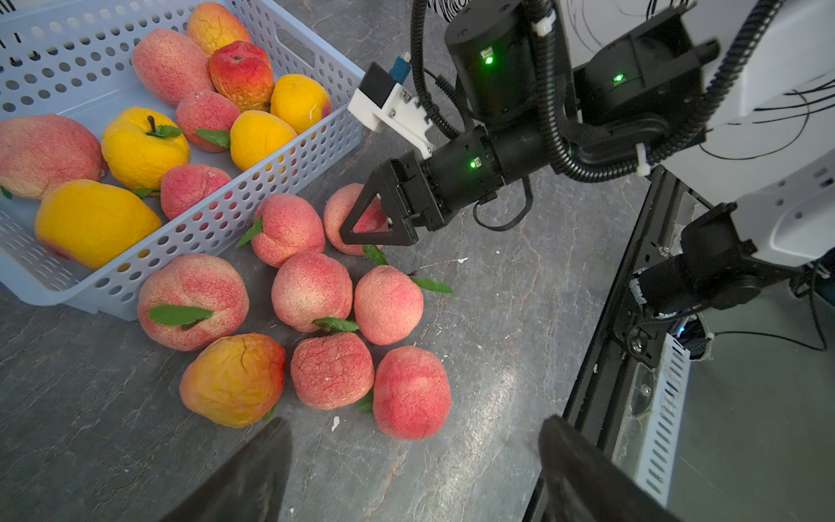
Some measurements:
| sideways move to the orange-yellow peach at pixel column 233, row 379 | 131mm to the left |
| sideways move to the orange peach at pixel column 311, row 285 | 86mm to the left |
| forward reach from fingertips to the orange-yellow peach at pixel column 233, row 379 | 90mm |
| fingertip approach offset of the orange peach at pixel column 311, row 285 | 147mm |
